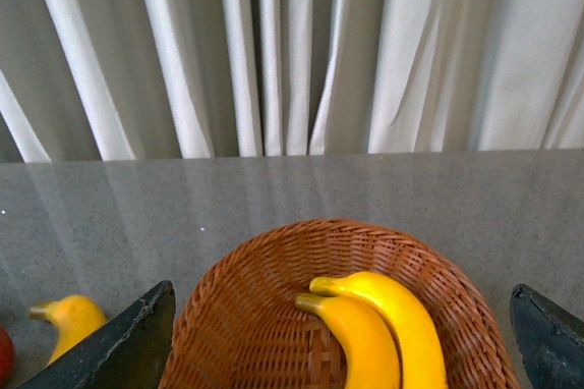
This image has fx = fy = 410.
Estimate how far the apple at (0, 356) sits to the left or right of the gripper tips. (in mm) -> For the apple at (0, 356): 265 millimeters to the left.
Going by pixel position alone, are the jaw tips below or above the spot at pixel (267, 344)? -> The jaw tips appear above the spot at pixel (267, 344) in the shot.
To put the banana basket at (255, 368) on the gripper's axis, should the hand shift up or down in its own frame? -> In the gripper's frame, pointing straight at the banana basket at (255, 368) requires the gripper to move down.
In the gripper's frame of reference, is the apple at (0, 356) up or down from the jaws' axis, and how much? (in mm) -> The gripper's vertical error to the apple at (0, 356), expressed in its own frame, is 207 millimeters down.
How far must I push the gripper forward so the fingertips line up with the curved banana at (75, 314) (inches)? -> It's 7.2 inches.
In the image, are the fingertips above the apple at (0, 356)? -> Yes.
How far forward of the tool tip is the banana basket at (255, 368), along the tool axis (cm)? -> Around 14.4 centimeters to go.
